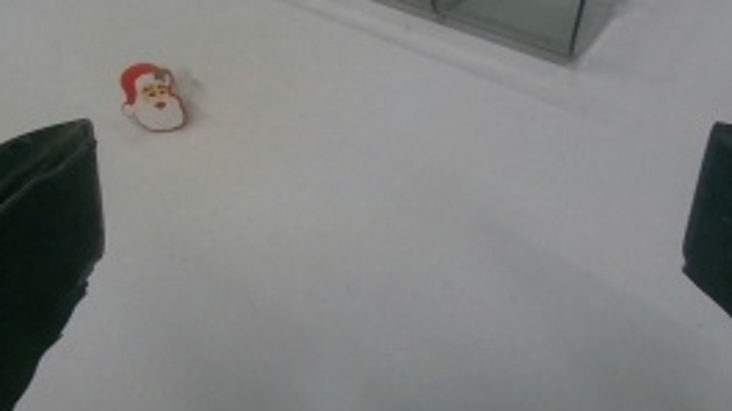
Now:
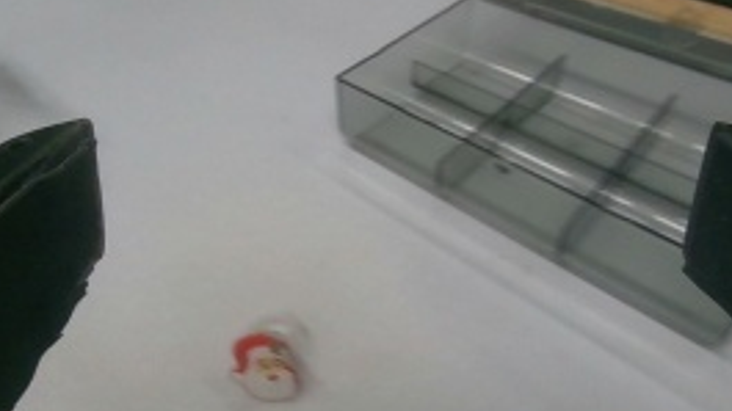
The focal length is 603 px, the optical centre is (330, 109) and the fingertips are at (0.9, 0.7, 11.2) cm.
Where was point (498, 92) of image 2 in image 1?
out of view
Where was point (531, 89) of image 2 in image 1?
out of view
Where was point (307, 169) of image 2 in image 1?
out of view
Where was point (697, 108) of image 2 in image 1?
out of view
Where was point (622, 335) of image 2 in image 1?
[488, 65]
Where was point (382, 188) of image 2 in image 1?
out of view
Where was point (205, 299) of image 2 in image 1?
[106, 70]
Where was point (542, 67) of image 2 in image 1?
out of view
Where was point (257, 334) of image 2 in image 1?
[142, 64]
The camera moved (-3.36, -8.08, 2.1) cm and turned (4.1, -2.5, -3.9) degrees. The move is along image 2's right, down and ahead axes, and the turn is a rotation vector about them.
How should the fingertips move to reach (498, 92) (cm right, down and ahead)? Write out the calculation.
Match in image 1: out of view, so can't triangulate
Estimated depth ≈ 34.1 cm
Right of the camera = (x - centre x) · depth / focal length = (498 - 330) · 34.1 / 603 = 9.5 cm
Down from the camera = (y - centre y) · depth / focal length = (92 - 109) · 34.1 / 603 = -1.0 cm
From the fingertips = (right, down, depth) - fingertips = (9.5, -1.0, 34.1) - (0.9, 0.7, 11.2) = (8.6, -1.7, 22.9) cm
Would closing now pinch that exact spot? no
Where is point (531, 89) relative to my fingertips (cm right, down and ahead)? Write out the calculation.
Match in image 1: out of view, so can't triangulate
Estimated depth ≈ 31.3 cm
Right of the camera = (x - centre x) · depth / focal length = (531 - 330) · 31.3 / 603 = 10.4 cm
Down from the camera = (y - centre y) · depth / focal length = (89 - 109) · 31.3 / 603 = -1.0 cm
From the fingertips = (right, down, depth) - fingertips = (10.4, -1.0, 31.3) - (0.9, 0.7, 11.2) = (9.5, -1.7, 20.1) cm
Would closing now pinch that exact spot? no
